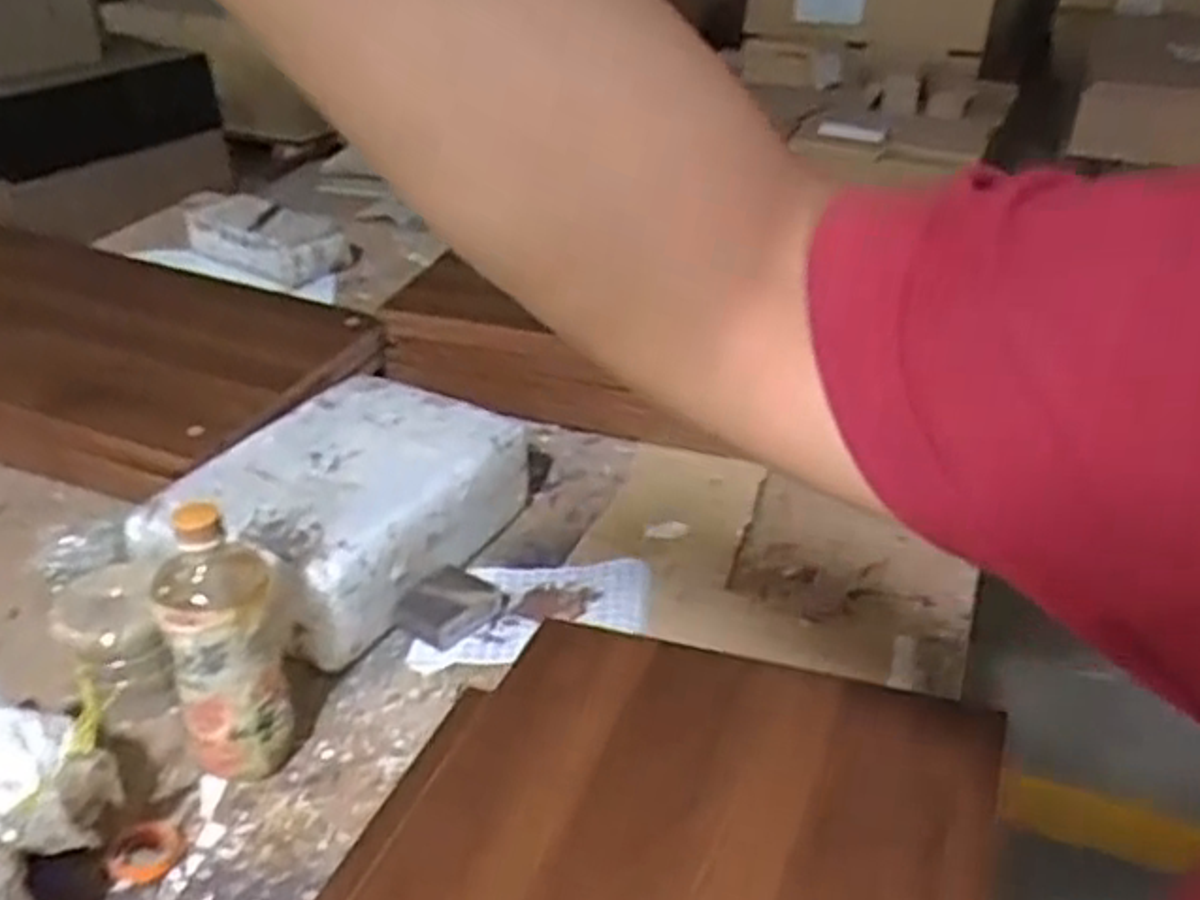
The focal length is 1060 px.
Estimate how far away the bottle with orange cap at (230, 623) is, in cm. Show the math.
Opposite edges: (215, 504), (222, 779)
Real size ≈ 18.2 cm
Size in pixels = sqrt((222 - 215)^2 + (779 - 504)^2) = 275 px
Depth = focal length * real size / size in pixels = 1060 * 18.2 / 275 = 70.2 cm
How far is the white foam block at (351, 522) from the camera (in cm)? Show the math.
Opposite edges: (126, 542), (526, 430)
Real size ≈ 35.9 cm
Size in pixels = sqrt((526 - 126)^2 + (542 - 430)^2) = 415 px
Depth = focal length * real size / size in pixels = 1060 * 35.9 / 415 = 91.7 cm
